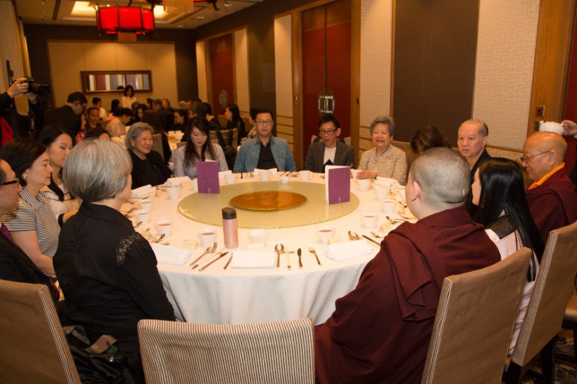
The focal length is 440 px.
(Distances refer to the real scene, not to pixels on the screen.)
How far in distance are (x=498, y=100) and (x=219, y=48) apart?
8.39 meters

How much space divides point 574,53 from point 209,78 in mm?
9679

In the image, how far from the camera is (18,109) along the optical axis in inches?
276

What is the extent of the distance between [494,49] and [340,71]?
2.82m

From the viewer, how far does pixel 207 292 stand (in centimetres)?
192

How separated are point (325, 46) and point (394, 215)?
5.03 metres

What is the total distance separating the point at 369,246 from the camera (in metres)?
2.08

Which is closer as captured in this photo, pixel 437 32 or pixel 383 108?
pixel 437 32

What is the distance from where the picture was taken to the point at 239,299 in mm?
1903

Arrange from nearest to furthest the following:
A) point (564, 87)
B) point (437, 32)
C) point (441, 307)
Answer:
point (441, 307), point (564, 87), point (437, 32)

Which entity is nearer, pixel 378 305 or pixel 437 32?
pixel 378 305

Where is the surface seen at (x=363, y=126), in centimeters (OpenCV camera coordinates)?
(106, -92, 620)

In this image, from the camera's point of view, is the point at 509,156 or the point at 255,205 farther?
the point at 509,156

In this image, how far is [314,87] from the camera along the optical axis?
24.4 ft

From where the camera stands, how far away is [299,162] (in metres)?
8.06

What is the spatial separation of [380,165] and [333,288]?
2.14m

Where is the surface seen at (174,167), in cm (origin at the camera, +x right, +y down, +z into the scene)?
(-110, -23, 429)

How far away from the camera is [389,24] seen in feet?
18.0

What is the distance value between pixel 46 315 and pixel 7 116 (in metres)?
3.61

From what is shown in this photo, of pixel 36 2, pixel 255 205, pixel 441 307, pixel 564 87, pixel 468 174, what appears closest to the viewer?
pixel 441 307

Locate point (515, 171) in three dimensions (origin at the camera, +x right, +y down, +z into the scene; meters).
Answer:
(0.97, -0.09, 1.85)

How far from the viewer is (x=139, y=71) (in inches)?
508

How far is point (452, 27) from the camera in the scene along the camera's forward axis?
4.65m
